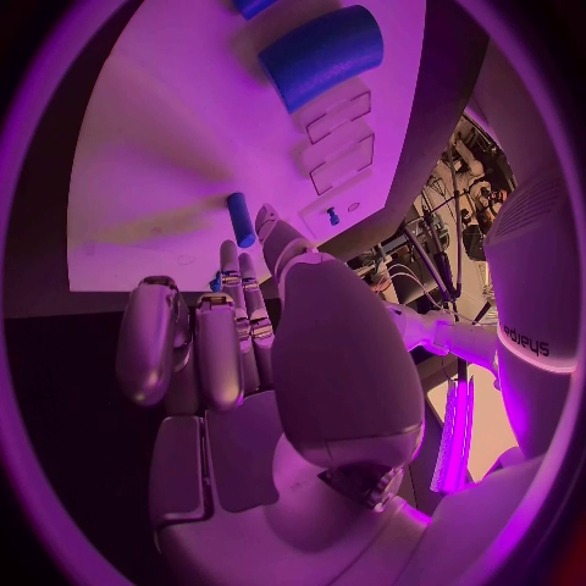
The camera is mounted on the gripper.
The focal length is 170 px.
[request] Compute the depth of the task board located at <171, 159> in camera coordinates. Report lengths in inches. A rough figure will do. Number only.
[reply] 3
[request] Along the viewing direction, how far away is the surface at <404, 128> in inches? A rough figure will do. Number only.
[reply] 5
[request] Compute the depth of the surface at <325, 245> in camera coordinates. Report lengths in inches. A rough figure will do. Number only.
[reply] 15
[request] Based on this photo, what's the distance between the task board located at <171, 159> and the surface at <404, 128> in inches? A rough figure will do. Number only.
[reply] 9
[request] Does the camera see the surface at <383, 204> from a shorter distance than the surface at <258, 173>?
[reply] no
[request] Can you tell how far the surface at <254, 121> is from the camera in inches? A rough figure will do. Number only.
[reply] 3
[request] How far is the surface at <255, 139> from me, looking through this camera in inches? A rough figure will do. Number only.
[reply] 4
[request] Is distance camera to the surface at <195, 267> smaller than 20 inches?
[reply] yes
